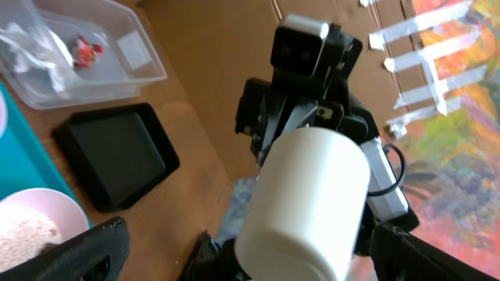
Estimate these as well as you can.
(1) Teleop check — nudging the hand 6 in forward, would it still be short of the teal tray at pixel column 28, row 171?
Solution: yes
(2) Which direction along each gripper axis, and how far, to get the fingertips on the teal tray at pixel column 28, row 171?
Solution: 31.3 cm to the left, 12.2 cm down and 22.7 cm forward
